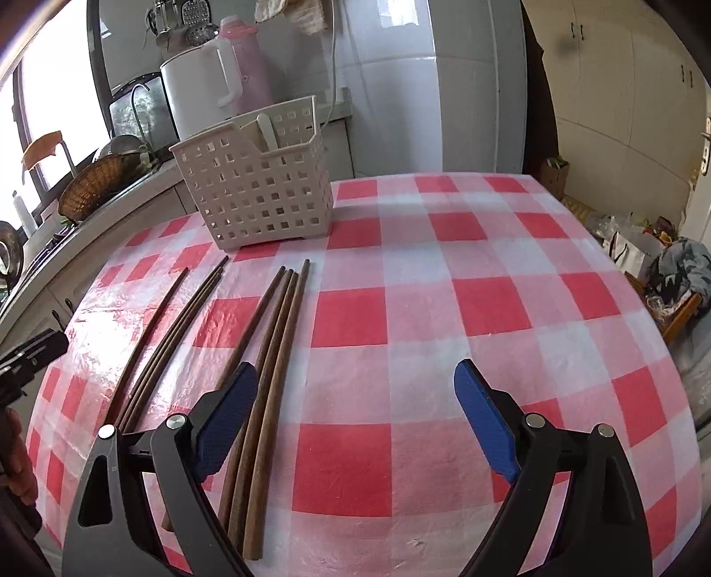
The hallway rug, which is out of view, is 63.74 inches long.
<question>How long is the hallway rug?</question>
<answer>63.74 inches</answer>
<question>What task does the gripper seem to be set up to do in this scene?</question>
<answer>It seems to be picking up chopsticks from the table, perhaps to put them in the basket.</answer>
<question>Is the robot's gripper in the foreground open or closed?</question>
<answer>The gripper is open.</answer>
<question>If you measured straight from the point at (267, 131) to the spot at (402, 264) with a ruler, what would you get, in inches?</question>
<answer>8.5 inches</answer>
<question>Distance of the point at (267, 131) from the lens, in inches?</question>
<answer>10.3 inches</answer>
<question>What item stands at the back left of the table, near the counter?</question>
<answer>A white perforated plastic basket</answer>
